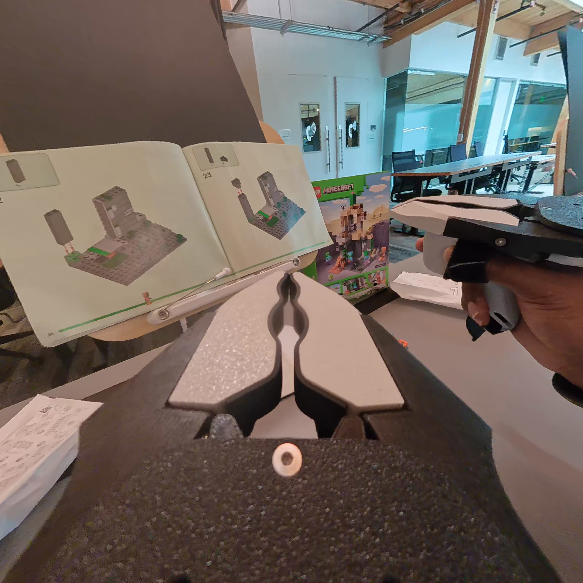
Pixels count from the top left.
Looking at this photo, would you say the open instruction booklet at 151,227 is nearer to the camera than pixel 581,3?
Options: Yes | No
Yes
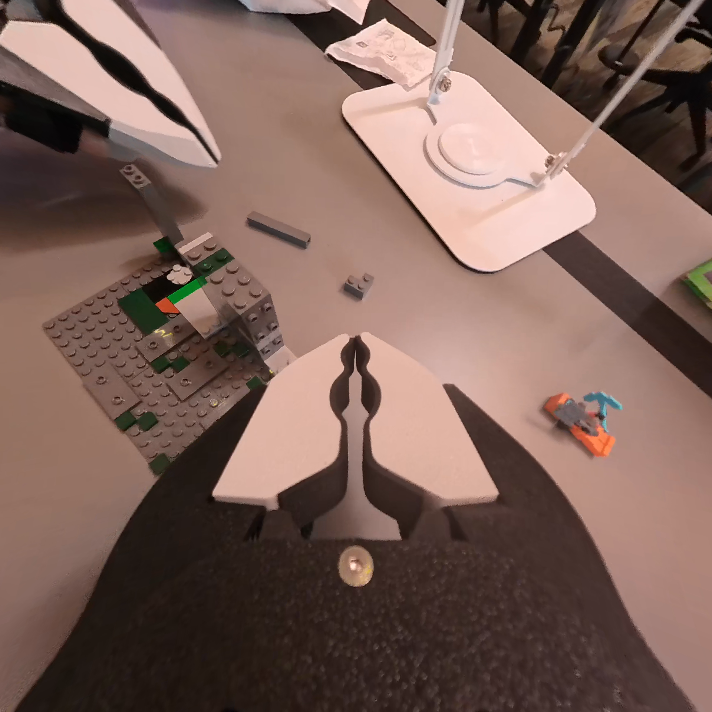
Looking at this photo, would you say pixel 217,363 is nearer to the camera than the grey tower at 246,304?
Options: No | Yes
No
